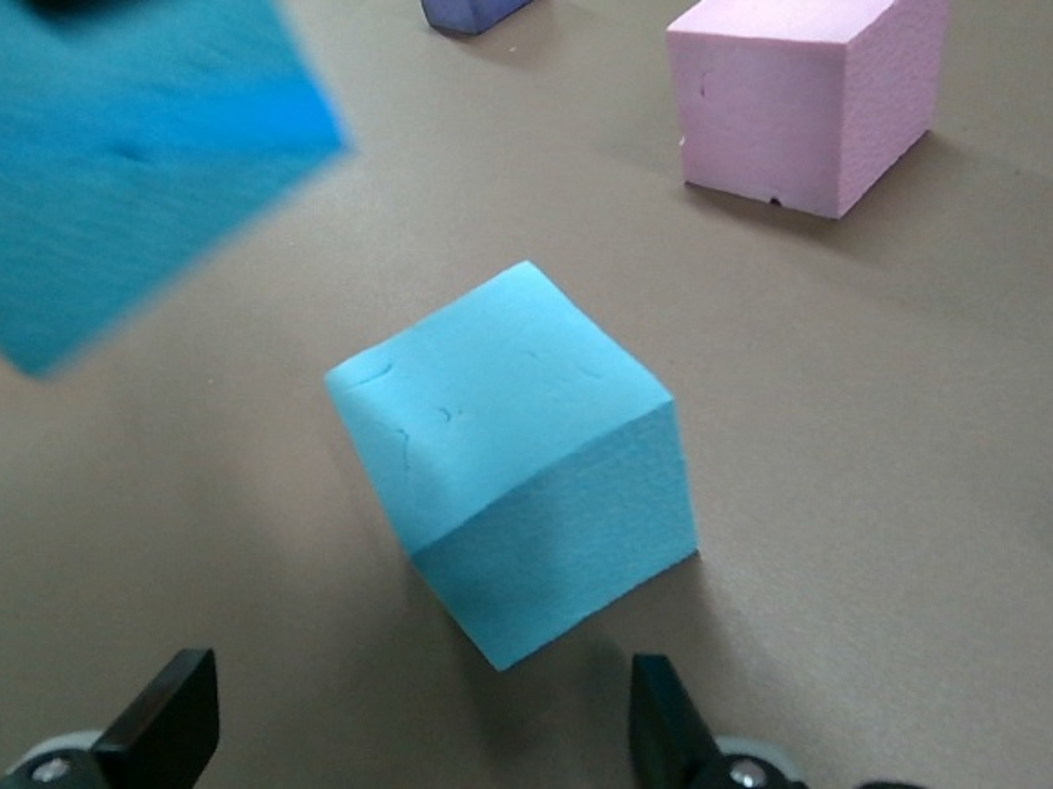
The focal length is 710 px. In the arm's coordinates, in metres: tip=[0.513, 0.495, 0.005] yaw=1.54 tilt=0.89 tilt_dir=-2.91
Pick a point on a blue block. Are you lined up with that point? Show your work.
Blue block: pixel (466, 2)
Going straight down, the gripper lands at: (454, 694)
Offset right in the image: about 0.011 m
Offset up in the image: about 0.419 m
Image right, in the arm's axes = (cos(yaw), sin(yaw)) = (cos(1.54), sin(1.54)) = (0.031, 1.000)
Image up, in the arm's axes = (-sin(yaw), cos(yaw)) = (-1.000, 0.031)
Move = offset right * image right + offset up * image up = 0.011 * (0.031, 1.000) + 0.419 * (-1.000, 0.031) = (-0.419, 0.024) m
New position = tip + move = (0.513, 0.495) + (-0.419, 0.024) = (0.094, 0.519) m
Distance to move = sqrt((-0.419)^2 + 0.024^2) = 0.420 m
Lined up (within 0.02 m)? 0.420 >= 0.02, so no
